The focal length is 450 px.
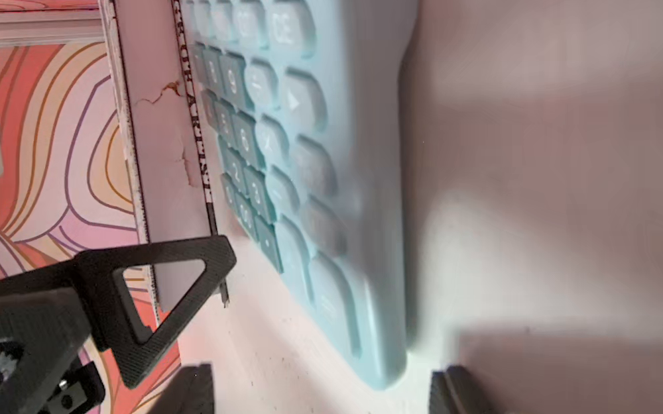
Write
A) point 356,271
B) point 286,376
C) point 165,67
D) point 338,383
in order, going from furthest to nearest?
point 165,67 > point 286,376 > point 338,383 > point 356,271

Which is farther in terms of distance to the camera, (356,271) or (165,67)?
(165,67)

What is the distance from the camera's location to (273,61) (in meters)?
0.101

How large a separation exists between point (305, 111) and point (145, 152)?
22.3 cm

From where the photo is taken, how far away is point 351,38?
3.01 inches

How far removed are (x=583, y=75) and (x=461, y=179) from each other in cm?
3.2

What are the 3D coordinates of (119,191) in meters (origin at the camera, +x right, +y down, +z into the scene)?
(-0.314, -0.025, 0.662)

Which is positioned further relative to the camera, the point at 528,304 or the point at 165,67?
the point at 165,67

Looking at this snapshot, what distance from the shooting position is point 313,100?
0.291 ft

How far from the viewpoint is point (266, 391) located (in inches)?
10.37

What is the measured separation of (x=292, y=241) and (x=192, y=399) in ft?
0.148

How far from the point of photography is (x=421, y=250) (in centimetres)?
10.6

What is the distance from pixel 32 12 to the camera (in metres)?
0.553

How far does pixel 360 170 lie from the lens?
0.292ft

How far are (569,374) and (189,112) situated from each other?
267 mm

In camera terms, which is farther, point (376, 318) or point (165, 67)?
point (165, 67)

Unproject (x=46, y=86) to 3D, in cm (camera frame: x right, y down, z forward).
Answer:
(-39.1, -15.7, 59.6)

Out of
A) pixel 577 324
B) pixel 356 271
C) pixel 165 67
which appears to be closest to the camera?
pixel 577 324

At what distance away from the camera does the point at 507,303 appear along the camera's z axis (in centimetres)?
8.7

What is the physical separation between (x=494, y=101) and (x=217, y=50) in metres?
0.096

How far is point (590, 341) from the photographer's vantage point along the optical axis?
0.073m

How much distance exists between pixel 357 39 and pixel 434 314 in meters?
0.062

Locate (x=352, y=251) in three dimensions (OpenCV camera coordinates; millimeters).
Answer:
(4, 8, 100)
